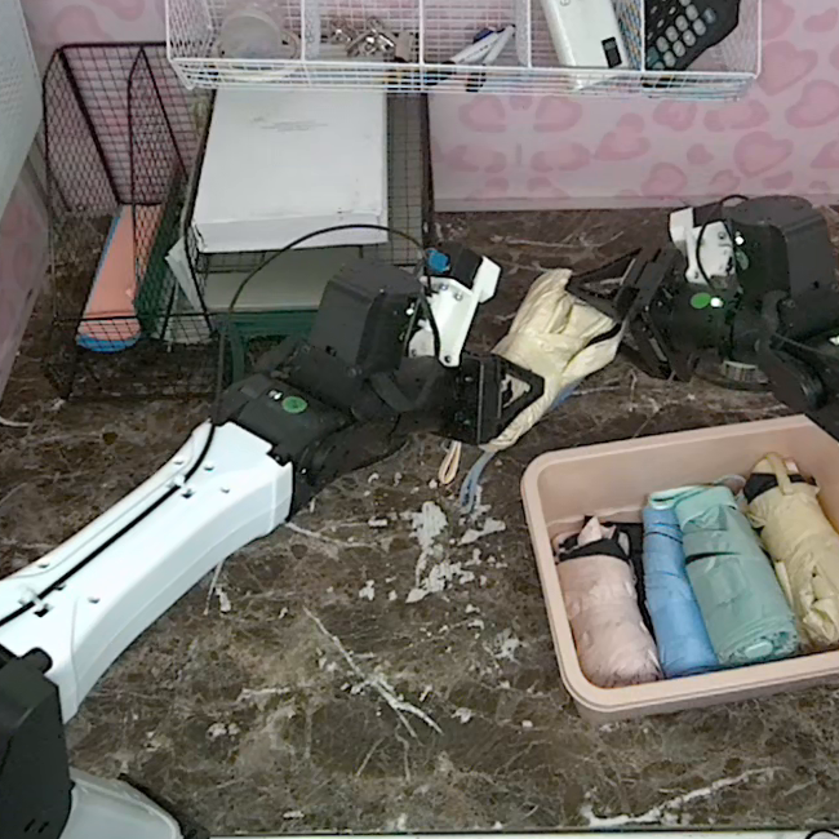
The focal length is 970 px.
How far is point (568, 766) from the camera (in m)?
0.816
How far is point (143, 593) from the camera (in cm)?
48.5
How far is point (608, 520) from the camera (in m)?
0.913
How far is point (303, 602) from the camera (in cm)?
90.7
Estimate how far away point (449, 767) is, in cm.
81.5
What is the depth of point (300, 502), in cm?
59.4
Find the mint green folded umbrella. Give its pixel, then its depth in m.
(744, 612), 0.768 m
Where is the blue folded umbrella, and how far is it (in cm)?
(684, 647), 79.3 cm
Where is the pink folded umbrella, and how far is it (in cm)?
(615, 624), 81.6 cm
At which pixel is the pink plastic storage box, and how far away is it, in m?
(701, 560), 0.821 m
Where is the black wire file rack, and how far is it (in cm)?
(154, 278), 107.6 cm
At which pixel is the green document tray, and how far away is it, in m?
(288, 287), 0.626 m
